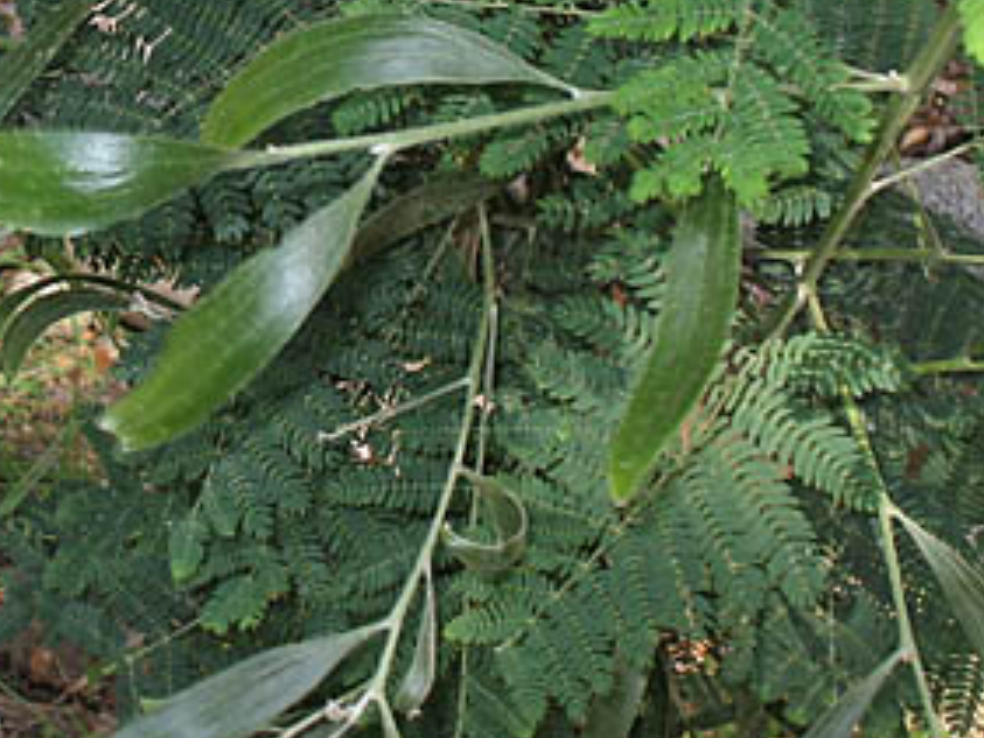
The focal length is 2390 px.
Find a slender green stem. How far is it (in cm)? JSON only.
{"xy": [428, 131], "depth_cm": 46.9}
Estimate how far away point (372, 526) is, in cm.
51.6
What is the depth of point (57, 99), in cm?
54.6
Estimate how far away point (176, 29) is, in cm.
54.8
